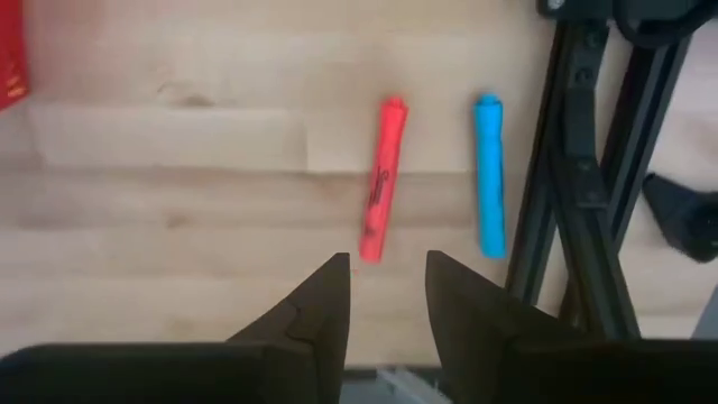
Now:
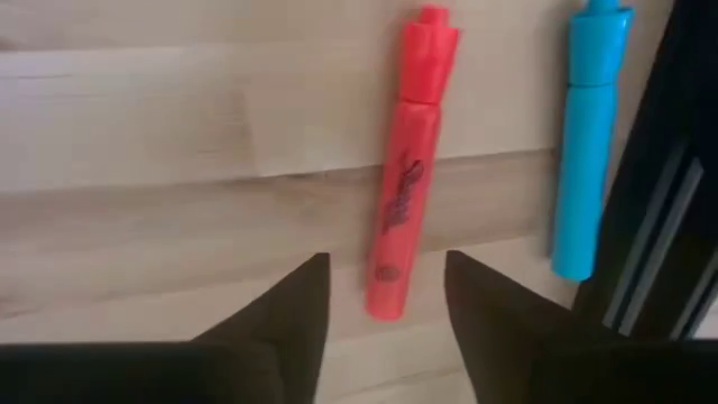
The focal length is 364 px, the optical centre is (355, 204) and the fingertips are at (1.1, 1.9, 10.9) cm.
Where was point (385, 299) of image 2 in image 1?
[369, 247]
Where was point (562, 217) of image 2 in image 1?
[481, 215]
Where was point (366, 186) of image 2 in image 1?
[361, 183]
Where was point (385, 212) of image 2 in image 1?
[370, 197]
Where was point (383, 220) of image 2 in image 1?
[368, 202]
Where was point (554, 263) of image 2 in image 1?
[482, 247]
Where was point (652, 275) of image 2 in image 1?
[547, 258]
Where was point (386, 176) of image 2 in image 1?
[371, 178]
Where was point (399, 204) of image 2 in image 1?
[377, 193]
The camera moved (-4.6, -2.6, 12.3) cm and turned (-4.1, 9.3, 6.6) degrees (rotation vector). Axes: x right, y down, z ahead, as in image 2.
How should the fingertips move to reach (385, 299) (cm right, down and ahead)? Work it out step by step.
In image 1: (369, 247)
Lens distortion: small
Corrected for the turn = (369, 247) rotated by (4.1, -9.3, -6.6) degrees = (313, 222)
Parallax in y = 222 - 299 = -77 px
Pixels from centre = 222 - 204 = 18 px
Depth = (focal length × move down - pixels from centre × move ahead) / parallax = (364 × (-2.6) - 18 × 12.3) / (-77) = (-946.4 - 221.4) / (-77) = -1167.8 / (-77) = 15.2 cm
Right of the camera = (x - centre x) × depth / focal length = (385 - 355) × 15.2 / 364 = 1.3 cm
Down from the camera = (y - centre y) × depth / focal length = (299 - 204) × 15.2 / 364 = 4.0 cm
Offset = (right, down, depth) - fingertips = (1.3, 4.0, 15.2) - (1.1, 1.9, 10.9) = (0.2, 2.1, 4.3) cm
Between the fingers? no
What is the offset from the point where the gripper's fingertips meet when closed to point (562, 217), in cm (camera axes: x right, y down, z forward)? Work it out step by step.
In image 1: (481, 215)
Lens distortion: small
Corrected for the turn = (481, 215) rotated by (4.1, -9.3, -6.6) degrees = (417, 178)
Parallax in x = 417 - 562 = -145 px
Pixels from centre = 417 - 355 = 62 px
Depth = (focal length × move right - pixels from centre × move ahead) / parallax = (364 × (-4.6) - 62 × 12.3) / (-145) = (-1674.4 - 762.6) / (-145) = -2437 / (-145) = 16.8 cm
Right of the camera = (x - centre x) × depth / focal length = (562 - 355) × 16.8 / 364 = 9.6 cm
Down from the camera = (y - centre y) × depth / focal length = (217 - 204) × 16.8 / 364 = 0.6 cm
Offset = (right, down, depth) - fingertips = (9.6, 0.6, 16.8) - (1.1, 1.9, 10.9) = (8.5, -1.3, 5.9) cm
Between the fingers? no
